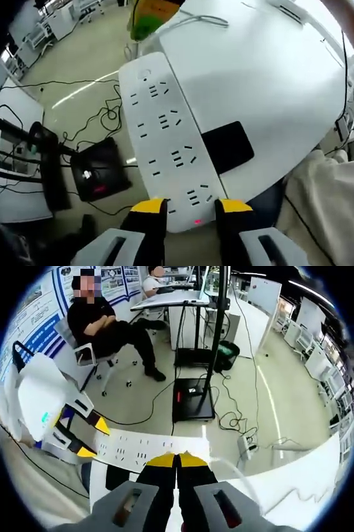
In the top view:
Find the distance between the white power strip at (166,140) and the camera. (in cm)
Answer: Approximately 13.9 centimeters
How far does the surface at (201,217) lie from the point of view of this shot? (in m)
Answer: Approximately 0.114 meters
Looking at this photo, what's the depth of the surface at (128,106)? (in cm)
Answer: Approximately 15.4 centimeters
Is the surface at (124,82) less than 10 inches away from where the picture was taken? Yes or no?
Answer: Yes
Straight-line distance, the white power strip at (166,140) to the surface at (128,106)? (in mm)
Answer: Approximately 64 millimeters
